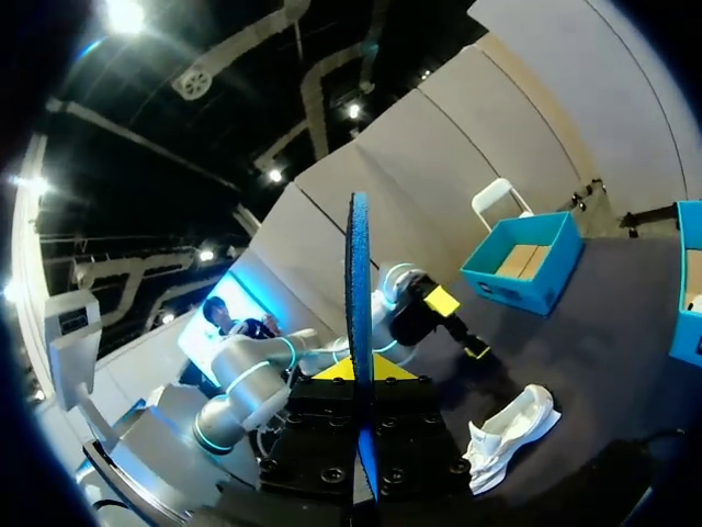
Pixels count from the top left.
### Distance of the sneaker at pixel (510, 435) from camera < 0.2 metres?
Nope.

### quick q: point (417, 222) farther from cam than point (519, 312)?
Yep.

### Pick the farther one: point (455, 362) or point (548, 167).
Point (548, 167).

